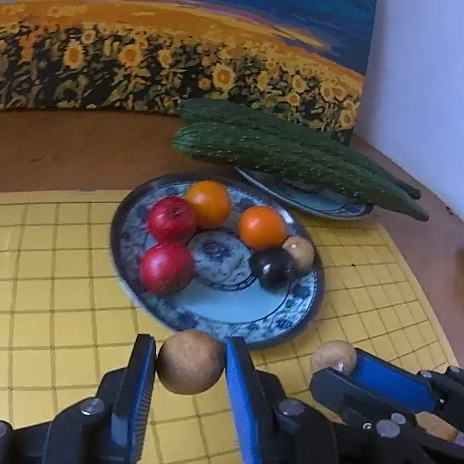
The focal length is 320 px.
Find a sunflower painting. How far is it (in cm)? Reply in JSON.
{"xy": [128, 5], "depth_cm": 26.7}
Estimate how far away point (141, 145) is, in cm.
30.1
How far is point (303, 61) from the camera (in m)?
0.342
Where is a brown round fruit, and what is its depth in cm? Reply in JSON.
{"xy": [190, 362], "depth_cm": 11.3}
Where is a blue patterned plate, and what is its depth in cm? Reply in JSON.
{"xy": [225, 302], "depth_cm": 19.8}
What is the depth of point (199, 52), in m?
0.315
